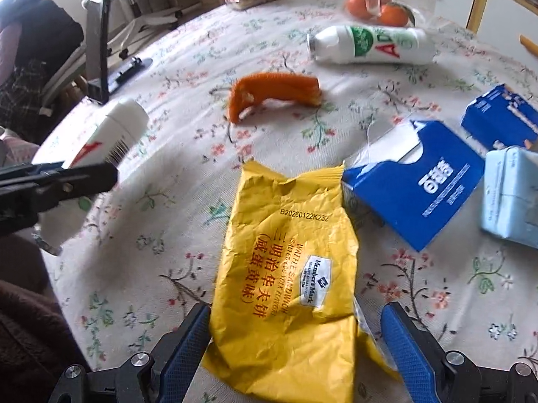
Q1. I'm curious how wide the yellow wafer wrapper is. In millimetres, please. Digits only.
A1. 60

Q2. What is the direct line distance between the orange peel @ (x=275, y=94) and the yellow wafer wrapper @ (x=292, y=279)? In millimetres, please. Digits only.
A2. 126

